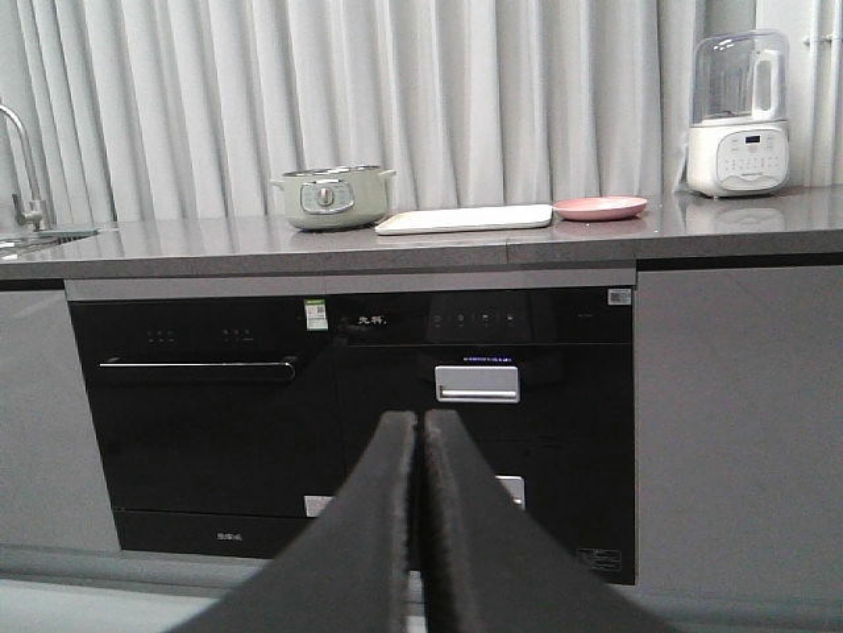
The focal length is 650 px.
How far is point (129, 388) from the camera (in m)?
1.47
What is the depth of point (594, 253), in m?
1.18
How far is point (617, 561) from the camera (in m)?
1.35
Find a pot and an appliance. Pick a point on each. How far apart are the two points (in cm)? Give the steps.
Pot: pixel (337, 197), depth: about 147.8 cm
Appliance: pixel (739, 150), depth: about 147.4 cm
Offset in the image plane: about 90.9 cm
Depth offset = 147.8 - 147.4 = 0.4 cm
Distance = sqrt(offset in the image plane^2 + depth offset^2) = sqrt(90.9^2 + 0.4^2) = 90.9 cm
